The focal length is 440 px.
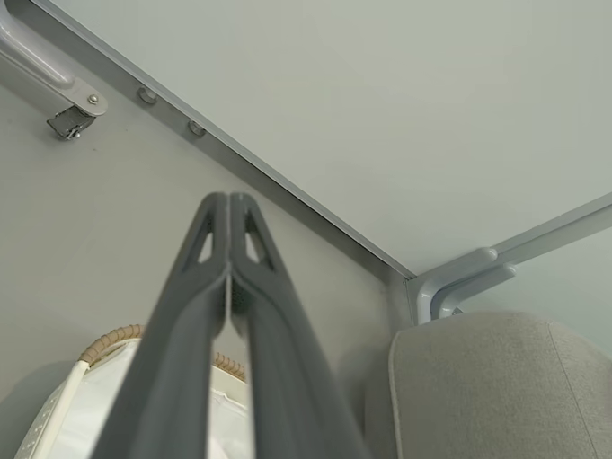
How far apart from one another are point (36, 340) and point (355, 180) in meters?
0.574

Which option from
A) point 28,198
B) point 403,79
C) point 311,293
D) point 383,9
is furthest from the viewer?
point 311,293

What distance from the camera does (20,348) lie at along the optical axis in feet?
1.429

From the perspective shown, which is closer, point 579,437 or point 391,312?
point 579,437

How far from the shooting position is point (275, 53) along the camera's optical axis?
63.2 cm

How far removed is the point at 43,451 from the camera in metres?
0.275

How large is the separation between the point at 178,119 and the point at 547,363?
67.3cm

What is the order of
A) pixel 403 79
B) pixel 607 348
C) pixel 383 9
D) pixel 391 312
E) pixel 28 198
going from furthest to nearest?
pixel 607 348 → pixel 391 312 → pixel 403 79 → pixel 383 9 → pixel 28 198

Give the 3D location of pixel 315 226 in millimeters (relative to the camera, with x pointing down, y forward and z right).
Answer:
(-9, 968, 21)

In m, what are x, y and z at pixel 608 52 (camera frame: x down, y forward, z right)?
(-0.237, 0.629, 0.400)

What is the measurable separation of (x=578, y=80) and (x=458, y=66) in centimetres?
16.3

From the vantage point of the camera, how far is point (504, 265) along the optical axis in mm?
964

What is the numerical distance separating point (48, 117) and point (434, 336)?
0.660 m

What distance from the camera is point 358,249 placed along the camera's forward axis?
1.053 metres

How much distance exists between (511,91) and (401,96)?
151 millimetres

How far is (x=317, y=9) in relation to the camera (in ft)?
1.913

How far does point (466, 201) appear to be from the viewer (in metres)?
0.846

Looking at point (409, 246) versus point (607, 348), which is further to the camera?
point (607, 348)

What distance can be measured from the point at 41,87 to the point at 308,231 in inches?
22.78

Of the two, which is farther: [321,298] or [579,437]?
[321,298]

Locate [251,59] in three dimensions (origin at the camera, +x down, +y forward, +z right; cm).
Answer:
(-26.0, 63.9, -7.9)

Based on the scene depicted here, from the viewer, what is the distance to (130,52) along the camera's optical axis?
630 mm

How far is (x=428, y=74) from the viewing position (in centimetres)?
65.7
